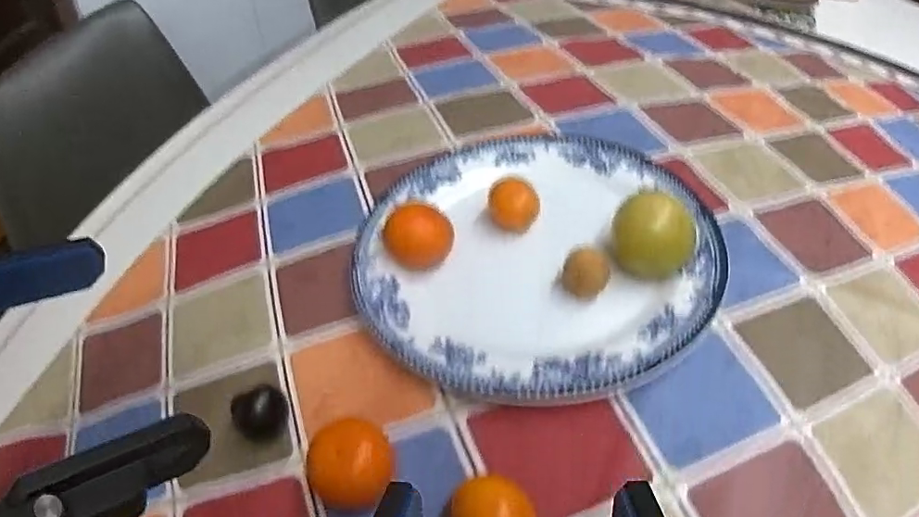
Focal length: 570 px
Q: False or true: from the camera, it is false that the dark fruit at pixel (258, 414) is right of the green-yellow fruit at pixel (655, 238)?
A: true
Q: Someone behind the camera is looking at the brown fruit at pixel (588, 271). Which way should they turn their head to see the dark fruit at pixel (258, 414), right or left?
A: left
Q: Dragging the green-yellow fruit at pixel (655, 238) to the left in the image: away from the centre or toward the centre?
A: toward the centre
